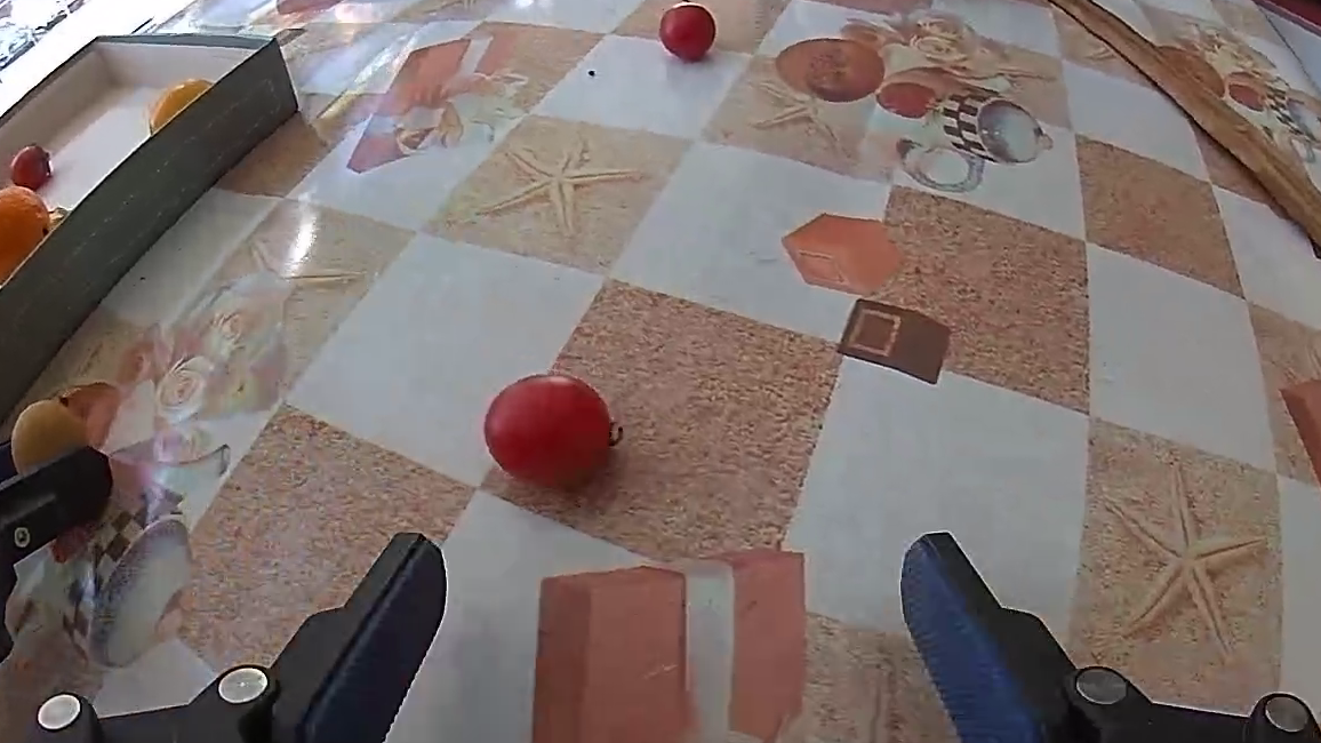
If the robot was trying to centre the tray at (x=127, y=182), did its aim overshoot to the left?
no

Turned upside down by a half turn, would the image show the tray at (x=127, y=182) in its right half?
yes

